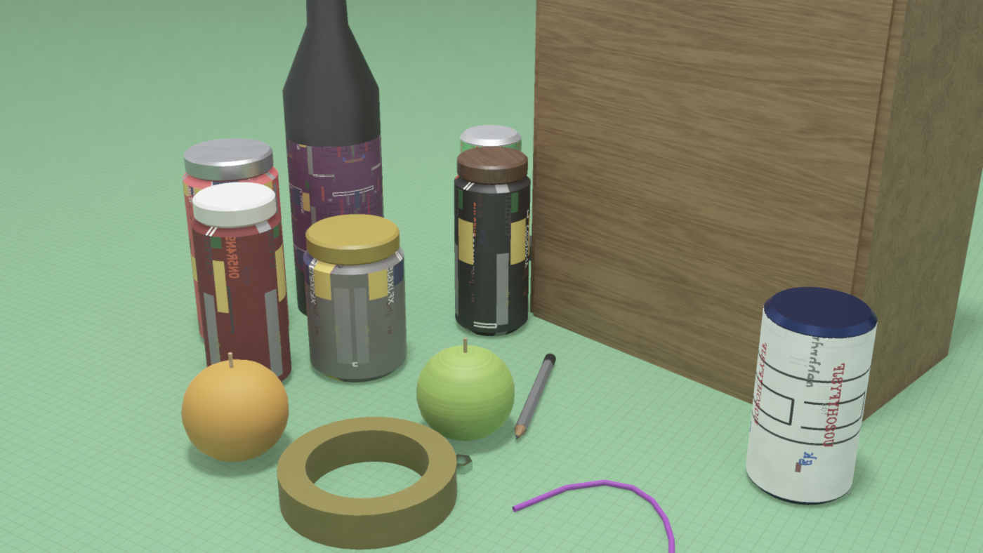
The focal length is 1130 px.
- what is distance of the spot at pixel (207, 321) to the camera
Give it in centimetres.
- 80.1 cm
- what is distance of the nut at (463, 464) to the camera
Give it in centimetres.
- 72.5 cm
- Report the depth value at the jar at (491, 240). Give it in centimetres.
- 87.0 cm
- is the spot at pixel (581, 175) more distant from the lens than the spot at pixel (849, 462)
- yes
- In terms of distance from the camera, does the pencil at (534, 395) exceed the spot at pixel (137, 235)?
- no
